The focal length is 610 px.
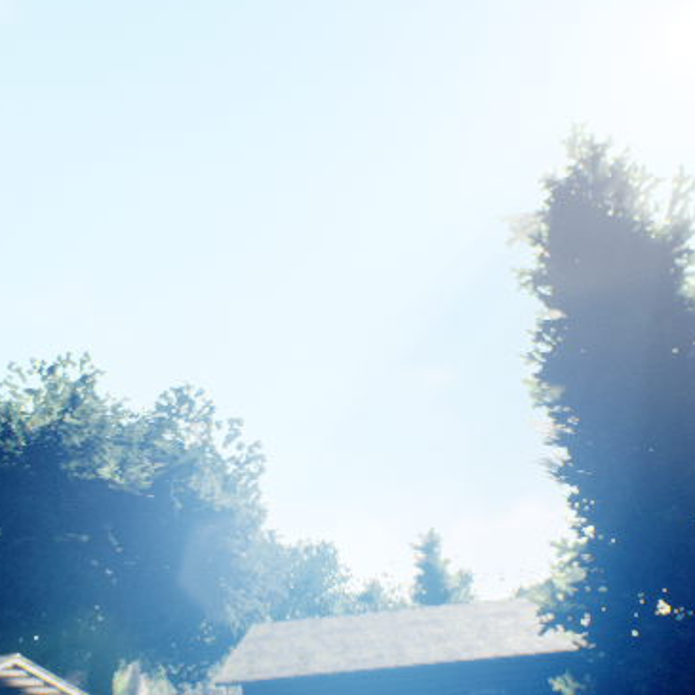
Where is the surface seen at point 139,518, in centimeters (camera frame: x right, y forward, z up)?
(-1135, 3198, -950)

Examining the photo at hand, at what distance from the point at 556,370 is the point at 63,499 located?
24.6 metres

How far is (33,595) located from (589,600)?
3032 cm

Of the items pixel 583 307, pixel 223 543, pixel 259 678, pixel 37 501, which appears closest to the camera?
pixel 259 678

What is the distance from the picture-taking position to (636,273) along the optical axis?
1834cm

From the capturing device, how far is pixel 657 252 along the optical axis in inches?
716

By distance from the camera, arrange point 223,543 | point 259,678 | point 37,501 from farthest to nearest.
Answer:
1. point 223,543
2. point 37,501
3. point 259,678

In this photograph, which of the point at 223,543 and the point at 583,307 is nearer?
the point at 583,307

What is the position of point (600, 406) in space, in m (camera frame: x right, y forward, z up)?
(6.95, 16.81, -1.75)

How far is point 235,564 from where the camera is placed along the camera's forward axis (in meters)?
32.5

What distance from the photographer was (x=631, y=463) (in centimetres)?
1548

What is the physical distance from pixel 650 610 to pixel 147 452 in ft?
93.8

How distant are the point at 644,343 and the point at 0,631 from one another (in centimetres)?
4101

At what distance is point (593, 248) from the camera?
733 inches

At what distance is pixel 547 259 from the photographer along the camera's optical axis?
19341 millimetres

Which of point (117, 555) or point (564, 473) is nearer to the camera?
point (564, 473)

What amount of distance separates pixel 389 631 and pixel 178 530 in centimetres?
1661

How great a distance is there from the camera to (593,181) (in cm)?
2104

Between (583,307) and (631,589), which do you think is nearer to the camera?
(631,589)

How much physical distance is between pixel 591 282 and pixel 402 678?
12.9m

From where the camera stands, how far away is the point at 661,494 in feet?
48.3

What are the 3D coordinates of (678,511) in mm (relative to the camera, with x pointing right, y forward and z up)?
(9068, 16279, -4569)

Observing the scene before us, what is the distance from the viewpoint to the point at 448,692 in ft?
56.5
